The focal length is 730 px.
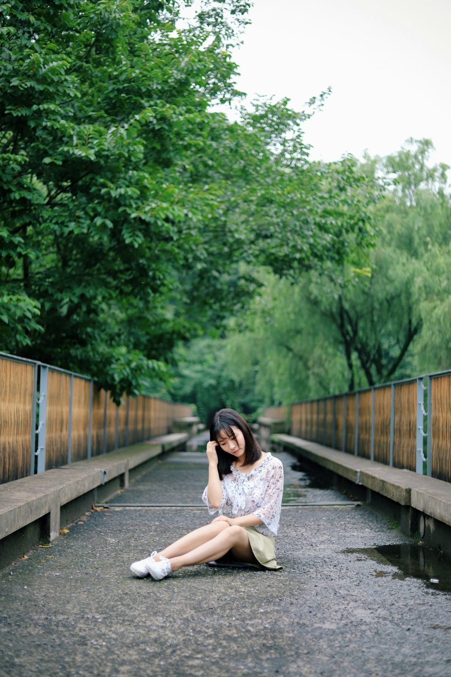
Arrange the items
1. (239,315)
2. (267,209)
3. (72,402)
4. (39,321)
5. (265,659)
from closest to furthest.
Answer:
(265,659), (72,402), (39,321), (267,209), (239,315)

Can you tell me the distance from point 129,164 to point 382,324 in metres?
10.00

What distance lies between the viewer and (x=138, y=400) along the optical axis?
19594 millimetres

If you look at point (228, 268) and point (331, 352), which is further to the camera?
point (331, 352)

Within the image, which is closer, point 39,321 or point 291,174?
point 39,321

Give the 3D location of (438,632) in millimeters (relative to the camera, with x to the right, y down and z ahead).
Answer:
(1215, 1677, 4172)

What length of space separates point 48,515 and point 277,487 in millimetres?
2537

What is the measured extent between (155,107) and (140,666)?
9.06 m

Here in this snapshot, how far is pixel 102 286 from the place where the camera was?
1237 centimetres

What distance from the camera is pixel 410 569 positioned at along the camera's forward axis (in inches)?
235

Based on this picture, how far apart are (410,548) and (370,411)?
5.99 meters

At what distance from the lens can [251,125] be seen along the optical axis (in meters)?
16.6

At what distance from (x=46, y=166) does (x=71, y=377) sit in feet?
10.3

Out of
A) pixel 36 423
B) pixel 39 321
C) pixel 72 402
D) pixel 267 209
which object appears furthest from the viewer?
pixel 267 209

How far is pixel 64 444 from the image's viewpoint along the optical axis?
10.4 metres

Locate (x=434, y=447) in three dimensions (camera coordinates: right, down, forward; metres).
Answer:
(2.50, 1.30, 8.74)

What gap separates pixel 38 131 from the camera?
991 cm

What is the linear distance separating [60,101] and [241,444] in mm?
6952

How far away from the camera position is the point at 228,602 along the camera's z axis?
478 centimetres

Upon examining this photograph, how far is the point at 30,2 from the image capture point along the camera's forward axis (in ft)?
31.9

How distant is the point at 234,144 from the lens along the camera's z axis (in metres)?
15.4

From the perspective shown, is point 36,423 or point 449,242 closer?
point 36,423

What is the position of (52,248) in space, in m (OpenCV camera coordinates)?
(-3.79, -1.96, 16.00)
